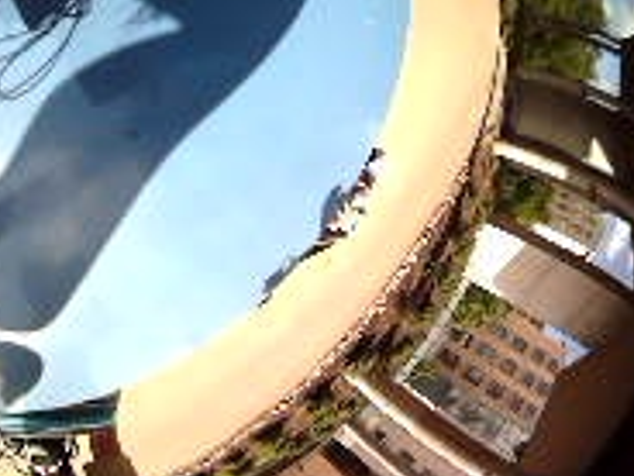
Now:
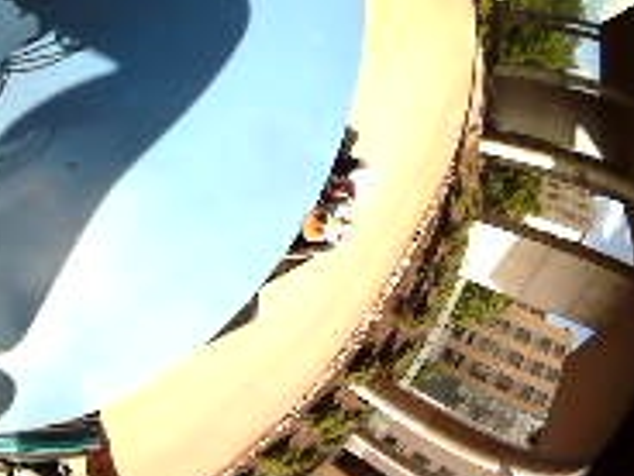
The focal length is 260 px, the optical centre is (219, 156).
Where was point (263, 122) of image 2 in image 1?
[313, 101]
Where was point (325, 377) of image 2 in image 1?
[324, 365]
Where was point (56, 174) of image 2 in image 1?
[108, 142]
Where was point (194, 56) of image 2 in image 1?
[254, 28]
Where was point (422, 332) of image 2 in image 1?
[421, 330]
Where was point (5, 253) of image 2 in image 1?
[42, 226]
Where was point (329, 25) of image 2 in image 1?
[377, 9]
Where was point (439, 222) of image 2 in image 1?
[449, 221]
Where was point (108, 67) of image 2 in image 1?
[169, 26]
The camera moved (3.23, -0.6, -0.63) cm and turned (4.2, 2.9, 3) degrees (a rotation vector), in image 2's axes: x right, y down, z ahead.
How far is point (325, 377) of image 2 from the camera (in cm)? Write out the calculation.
Same point in image 1: (324, 365)
Lens distortion: too large to triangulate
Depth by eye ≈ 303.1 cm
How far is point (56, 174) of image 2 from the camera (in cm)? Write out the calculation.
Same point in image 1: (108, 142)
Lens distortion: too large to triangulate
Depth by eye ≈ 16.3 cm
